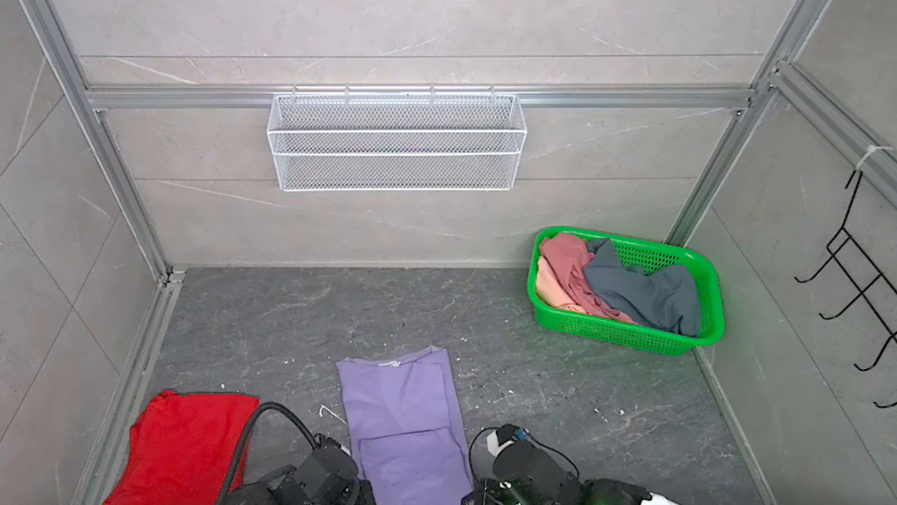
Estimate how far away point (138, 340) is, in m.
1.163
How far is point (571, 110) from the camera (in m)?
0.975
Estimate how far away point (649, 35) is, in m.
0.867
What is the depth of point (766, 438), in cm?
93.6
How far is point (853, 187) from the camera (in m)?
0.747
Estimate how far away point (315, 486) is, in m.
0.614
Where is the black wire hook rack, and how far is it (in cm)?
(872, 283), 73.4 cm
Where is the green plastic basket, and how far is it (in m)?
(613, 291), 1.058 m
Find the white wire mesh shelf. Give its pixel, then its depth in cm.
(313, 149), 89.5 cm
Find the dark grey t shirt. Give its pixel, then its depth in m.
(665, 297), 1.084 m
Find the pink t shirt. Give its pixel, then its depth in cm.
(562, 280), 106.0 cm
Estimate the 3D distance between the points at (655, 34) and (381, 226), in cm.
61.3
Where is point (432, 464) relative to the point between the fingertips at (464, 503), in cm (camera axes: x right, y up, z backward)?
-3.8, 2.3, -12.5
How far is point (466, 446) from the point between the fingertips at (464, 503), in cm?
14.5
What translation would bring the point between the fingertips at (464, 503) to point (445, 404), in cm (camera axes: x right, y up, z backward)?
-0.8, 11.7, -19.3
